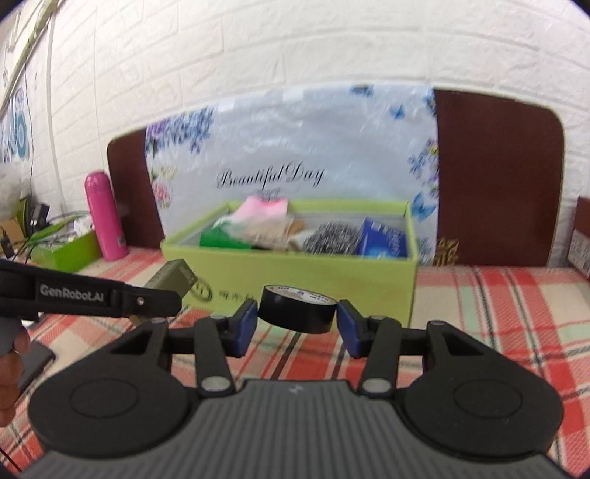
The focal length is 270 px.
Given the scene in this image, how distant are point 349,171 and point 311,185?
5.7 centimetres

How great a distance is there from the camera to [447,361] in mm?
61

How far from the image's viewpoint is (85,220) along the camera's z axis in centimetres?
55.3

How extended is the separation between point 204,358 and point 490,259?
16.13 inches

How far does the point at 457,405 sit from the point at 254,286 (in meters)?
0.24

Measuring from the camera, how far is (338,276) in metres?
0.23

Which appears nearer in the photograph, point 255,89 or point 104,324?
point 104,324

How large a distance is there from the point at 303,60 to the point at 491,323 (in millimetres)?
414

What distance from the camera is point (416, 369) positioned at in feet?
0.67

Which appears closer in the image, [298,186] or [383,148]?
[383,148]

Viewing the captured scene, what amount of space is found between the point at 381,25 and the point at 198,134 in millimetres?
325

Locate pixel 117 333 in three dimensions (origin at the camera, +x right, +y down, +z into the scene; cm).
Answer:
(-22.9, 12.2, 28.3)

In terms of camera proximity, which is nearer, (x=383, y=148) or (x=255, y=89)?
(x=383, y=148)

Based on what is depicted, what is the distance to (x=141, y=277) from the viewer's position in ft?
1.36

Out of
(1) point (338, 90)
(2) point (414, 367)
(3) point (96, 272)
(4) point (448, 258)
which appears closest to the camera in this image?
(2) point (414, 367)

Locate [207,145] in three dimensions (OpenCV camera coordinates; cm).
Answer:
(-14.0, -14.9, 40.6)

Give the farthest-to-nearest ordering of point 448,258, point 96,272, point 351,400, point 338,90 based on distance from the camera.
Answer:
point 96,272 → point 448,258 → point 338,90 → point 351,400

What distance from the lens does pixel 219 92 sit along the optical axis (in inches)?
15.36

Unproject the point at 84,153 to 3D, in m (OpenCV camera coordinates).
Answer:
(-0.572, -0.232, 0.555)

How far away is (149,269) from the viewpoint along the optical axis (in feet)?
1.45

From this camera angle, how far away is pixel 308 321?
0.417ft

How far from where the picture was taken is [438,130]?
297 millimetres

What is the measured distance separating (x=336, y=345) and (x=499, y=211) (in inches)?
11.30
